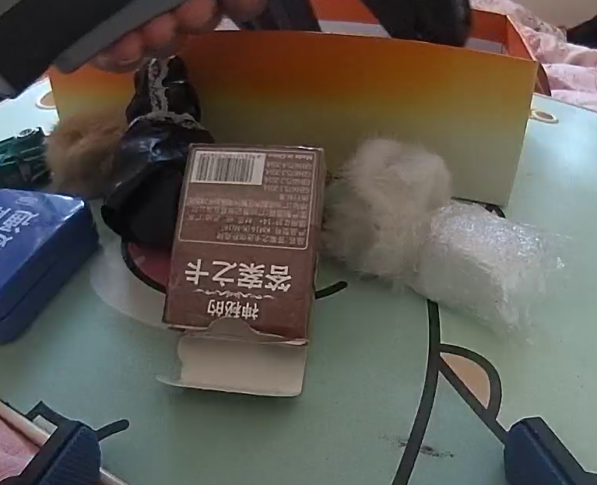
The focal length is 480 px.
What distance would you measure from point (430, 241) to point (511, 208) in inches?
3.13

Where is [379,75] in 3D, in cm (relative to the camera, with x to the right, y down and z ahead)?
(3.2, -6.8, 18.4)

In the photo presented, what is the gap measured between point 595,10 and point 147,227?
4.956ft

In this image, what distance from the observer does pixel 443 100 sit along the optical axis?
186mm

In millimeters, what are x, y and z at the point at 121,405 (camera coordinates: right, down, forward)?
(-54, 48, 131)

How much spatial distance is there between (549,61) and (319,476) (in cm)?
78.3

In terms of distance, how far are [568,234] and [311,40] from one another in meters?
0.145

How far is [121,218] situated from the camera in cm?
16.3

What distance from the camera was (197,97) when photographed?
19.9 centimetres

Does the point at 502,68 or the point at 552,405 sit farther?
the point at 502,68

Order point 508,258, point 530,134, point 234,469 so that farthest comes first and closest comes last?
point 530,134, point 508,258, point 234,469

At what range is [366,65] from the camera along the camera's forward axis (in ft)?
0.597

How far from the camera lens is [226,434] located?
124 mm

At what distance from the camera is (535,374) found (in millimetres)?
136

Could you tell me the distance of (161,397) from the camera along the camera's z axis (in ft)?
0.440

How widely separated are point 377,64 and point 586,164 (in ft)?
0.554

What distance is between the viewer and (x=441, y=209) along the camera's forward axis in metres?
0.173

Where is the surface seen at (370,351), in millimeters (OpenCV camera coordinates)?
(23, 35, 149)

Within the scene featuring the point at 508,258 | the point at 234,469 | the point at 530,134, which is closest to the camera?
the point at 234,469

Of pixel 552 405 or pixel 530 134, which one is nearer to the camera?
pixel 552 405

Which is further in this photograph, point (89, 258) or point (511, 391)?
point (89, 258)

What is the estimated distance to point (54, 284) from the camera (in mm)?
170

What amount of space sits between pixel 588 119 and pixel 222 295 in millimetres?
339
